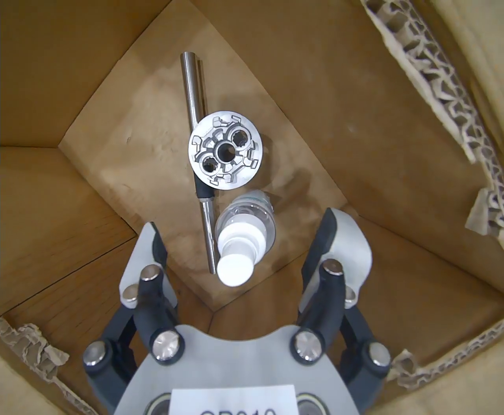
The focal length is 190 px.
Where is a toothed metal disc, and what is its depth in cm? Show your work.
Pixel: (225, 143)
Opposite edges: (225, 111), (225, 189)
Size in pixels = 189 − 111 = 78 px
True size ≈ 6.3 cm
Depth = focal length × true size / size in pixels = 190 × 6.3 / 78 = 15.3 cm
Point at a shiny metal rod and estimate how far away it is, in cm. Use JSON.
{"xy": [205, 193], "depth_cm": 20.3}
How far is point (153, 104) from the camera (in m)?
0.202
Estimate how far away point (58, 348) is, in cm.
11.8
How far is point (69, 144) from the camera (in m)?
0.218
